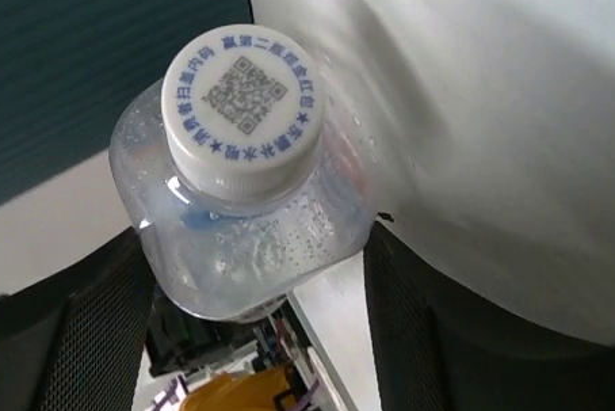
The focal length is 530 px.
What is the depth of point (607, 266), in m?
0.073
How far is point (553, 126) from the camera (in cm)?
7.0
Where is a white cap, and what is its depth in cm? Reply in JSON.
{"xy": [241, 88], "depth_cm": 9.8}
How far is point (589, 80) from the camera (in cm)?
6.0
